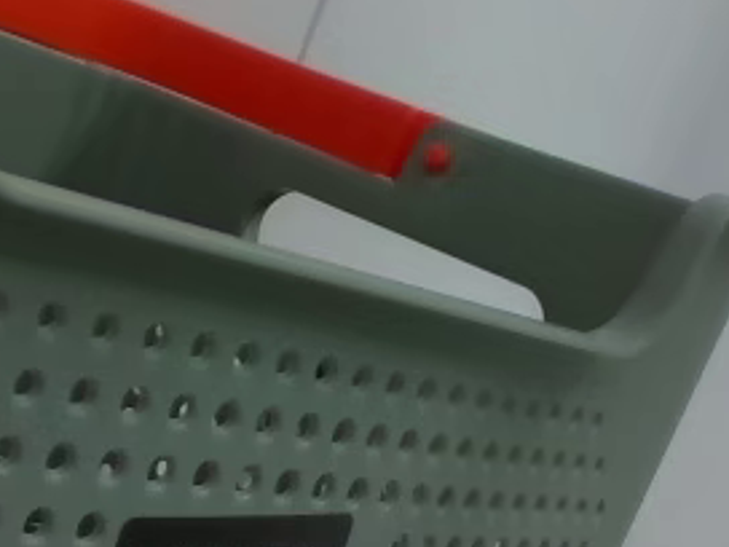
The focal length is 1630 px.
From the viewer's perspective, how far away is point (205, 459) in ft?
0.83

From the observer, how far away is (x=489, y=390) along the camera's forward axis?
311 millimetres

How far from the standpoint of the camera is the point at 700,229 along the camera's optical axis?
34.6cm

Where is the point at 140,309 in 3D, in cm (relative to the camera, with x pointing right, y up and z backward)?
(-3.2, -0.5, -23.3)

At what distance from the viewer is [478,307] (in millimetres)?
294

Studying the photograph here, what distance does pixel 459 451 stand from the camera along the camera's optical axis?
1.030 feet

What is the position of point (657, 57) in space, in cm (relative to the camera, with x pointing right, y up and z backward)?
(14.0, 10.4, -80.7)

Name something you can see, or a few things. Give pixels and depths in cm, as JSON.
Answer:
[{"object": "red bar", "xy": [202, 60], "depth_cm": 53.0}]

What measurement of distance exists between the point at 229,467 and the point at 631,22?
1.832ft

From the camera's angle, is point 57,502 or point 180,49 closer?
point 57,502

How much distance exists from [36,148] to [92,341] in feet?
0.98

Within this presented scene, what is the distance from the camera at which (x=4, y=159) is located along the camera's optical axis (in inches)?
20.04

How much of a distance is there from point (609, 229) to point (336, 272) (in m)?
0.20

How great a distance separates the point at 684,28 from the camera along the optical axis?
0.82m

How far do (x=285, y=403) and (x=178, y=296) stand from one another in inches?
1.40

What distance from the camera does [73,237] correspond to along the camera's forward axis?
0.22 m

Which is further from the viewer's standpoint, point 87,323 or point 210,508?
point 210,508

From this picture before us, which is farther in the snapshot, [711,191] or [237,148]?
[711,191]
